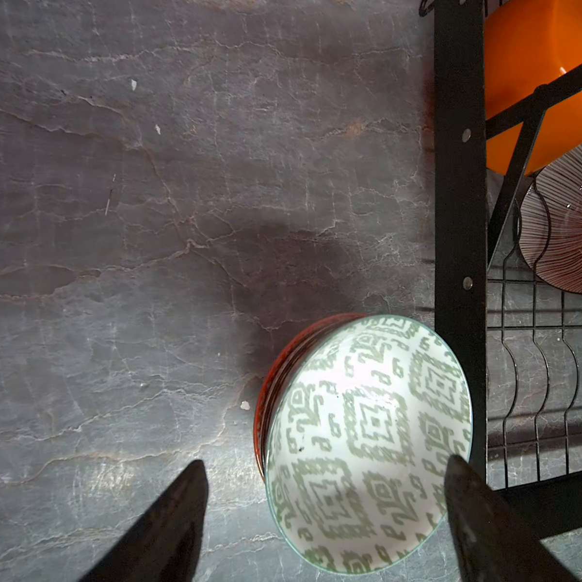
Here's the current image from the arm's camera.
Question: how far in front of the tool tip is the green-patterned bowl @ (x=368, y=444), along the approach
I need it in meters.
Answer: It's 0.08 meters.

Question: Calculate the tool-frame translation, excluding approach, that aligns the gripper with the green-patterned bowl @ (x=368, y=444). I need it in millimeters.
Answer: You'd move 27 millimeters to the right and 86 millimeters down.

